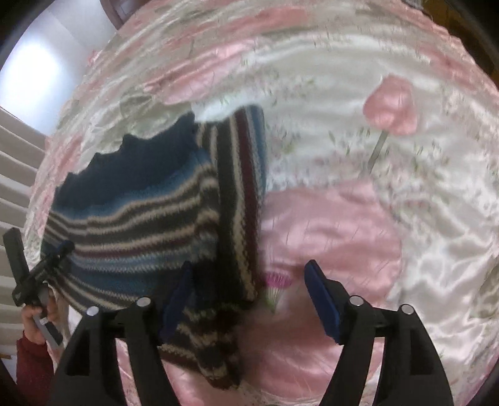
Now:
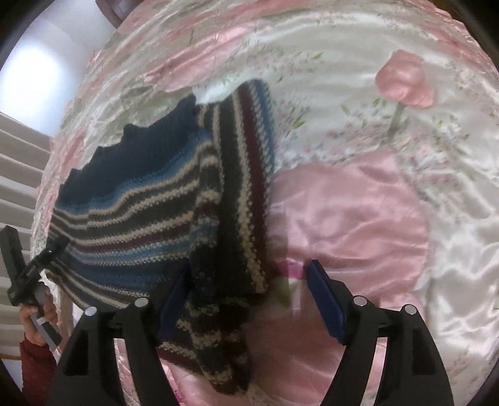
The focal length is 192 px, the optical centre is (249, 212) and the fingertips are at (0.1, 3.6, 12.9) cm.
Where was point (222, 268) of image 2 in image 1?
[218, 278]
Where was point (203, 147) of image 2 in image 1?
[203, 169]
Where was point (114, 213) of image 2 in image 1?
[114, 221]
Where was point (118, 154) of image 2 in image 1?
[117, 163]
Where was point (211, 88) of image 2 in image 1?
[210, 106]
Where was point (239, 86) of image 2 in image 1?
[236, 110]
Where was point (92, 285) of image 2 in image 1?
[91, 289]
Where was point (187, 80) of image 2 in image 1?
[186, 94]
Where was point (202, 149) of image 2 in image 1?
[203, 171]
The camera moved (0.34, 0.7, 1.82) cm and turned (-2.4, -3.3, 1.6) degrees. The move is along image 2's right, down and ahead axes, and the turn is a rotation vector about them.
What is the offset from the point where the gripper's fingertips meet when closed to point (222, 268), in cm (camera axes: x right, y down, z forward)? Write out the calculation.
In image 1: (218, 278)
Lens distortion: small
Without the rotation = (218, 278) rotated by (2.4, 3.3, -1.6) degrees = (231, 269)
Shift in x = 231 - 222 = 9 px, too small to triangulate
Depth by eye ≈ 10.9 cm
Right of the camera = (x - centre x) * depth / focal length = (222 - 249) * 10.9 / 192 = -1.5 cm
Down from the camera = (y - centre y) * depth / focal length = (268 - 212) * 10.9 / 192 = 3.2 cm
Offset = (right, down, depth) - fingertips = (-1.5, 3.2, 10.9) - (0.1, 3.6, 12.9) = (-1.6, -0.4, -2.0) cm
Between the fingers? yes
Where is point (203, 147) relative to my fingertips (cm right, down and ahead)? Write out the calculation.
In image 1: (203, 169)
Lens distortion: too large to triangulate
Depth by eye ≈ 14.5 cm
Right of the camera ≈ -3.7 cm
Down from the camera ≈ -5.2 cm
Offset = (right, down, depth) - fingertips = (-3.7, -5.2, 14.5) - (0.1, 3.6, 12.9) = (-3.8, -8.8, 1.6) cm
Between the fingers? no
